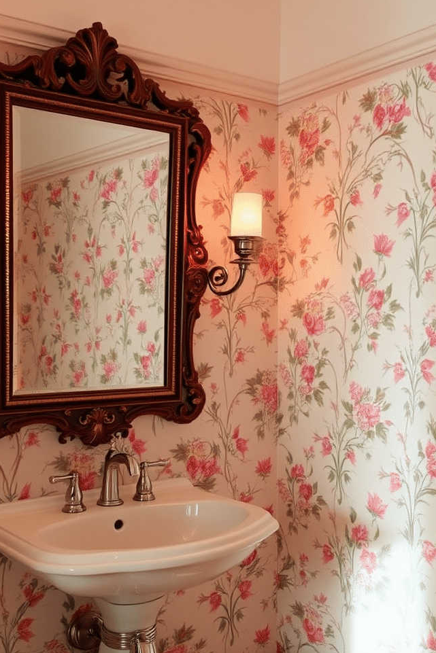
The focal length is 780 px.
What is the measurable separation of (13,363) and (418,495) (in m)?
1.04

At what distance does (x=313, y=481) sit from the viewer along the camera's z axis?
225 cm

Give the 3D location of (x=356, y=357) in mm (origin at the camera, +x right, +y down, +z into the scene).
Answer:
(376, 84, 2117)

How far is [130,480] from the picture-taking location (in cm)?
205

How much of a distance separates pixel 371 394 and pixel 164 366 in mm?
559

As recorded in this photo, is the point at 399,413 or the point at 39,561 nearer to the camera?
the point at 39,561

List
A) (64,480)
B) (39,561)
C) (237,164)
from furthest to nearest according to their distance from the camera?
(237,164) → (64,480) → (39,561)

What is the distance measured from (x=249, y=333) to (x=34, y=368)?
0.69 m

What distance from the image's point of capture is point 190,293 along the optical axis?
2.14 meters

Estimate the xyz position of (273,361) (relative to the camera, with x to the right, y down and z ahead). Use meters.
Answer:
(0.17, 0.11, 2.38)

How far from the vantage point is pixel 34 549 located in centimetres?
157

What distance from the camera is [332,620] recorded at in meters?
2.17

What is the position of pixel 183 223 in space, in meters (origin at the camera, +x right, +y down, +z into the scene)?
(-0.09, -0.27, 2.11)

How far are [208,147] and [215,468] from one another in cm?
90

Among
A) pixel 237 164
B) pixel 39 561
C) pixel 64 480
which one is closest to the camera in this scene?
pixel 39 561

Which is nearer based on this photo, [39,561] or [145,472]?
[39,561]

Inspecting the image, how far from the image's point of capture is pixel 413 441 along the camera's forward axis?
1943 millimetres

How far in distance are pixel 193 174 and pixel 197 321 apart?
40 cm

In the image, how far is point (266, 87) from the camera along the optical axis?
234 cm

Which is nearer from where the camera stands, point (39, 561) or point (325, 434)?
point (39, 561)

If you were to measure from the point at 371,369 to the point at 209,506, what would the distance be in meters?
0.56

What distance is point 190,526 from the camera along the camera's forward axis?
1978 mm

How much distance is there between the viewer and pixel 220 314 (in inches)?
88.3
